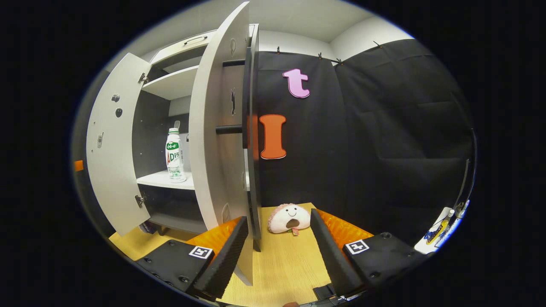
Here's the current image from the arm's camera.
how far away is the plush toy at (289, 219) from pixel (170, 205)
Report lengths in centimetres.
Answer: About 61.2 cm
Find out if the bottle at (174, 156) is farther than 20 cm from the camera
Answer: Yes
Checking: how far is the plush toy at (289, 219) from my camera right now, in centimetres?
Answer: About 54.6 cm
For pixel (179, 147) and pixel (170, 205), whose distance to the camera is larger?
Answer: Pixel (170, 205)
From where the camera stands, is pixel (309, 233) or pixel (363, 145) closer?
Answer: Pixel (309, 233)
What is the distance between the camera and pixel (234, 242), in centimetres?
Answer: About 9.2 cm
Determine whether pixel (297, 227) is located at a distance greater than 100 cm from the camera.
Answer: No
